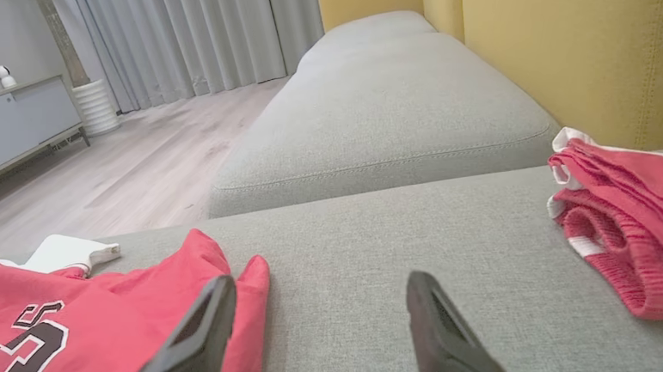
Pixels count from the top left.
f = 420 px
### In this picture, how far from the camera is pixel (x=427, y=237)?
approx. 0.319 meters

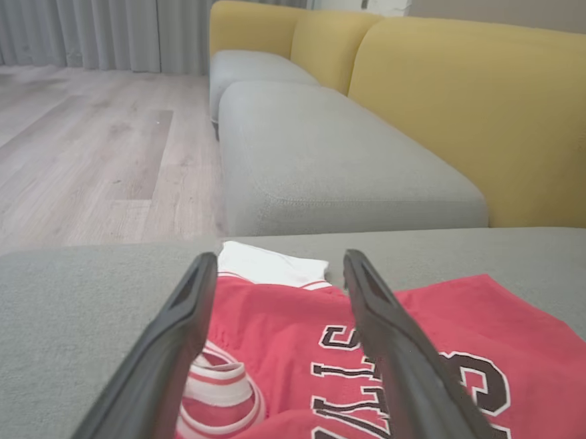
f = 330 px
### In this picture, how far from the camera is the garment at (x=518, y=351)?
approx. 0.276 meters

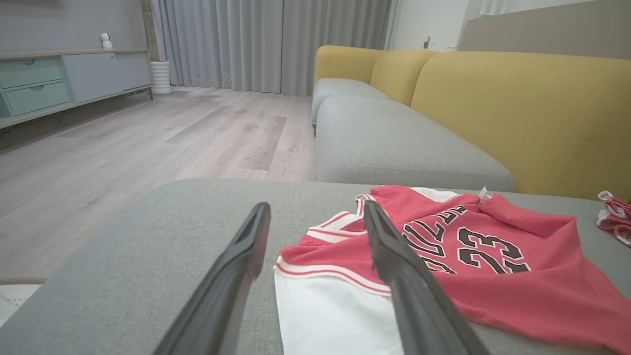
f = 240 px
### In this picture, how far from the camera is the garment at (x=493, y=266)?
approx. 0.281 meters

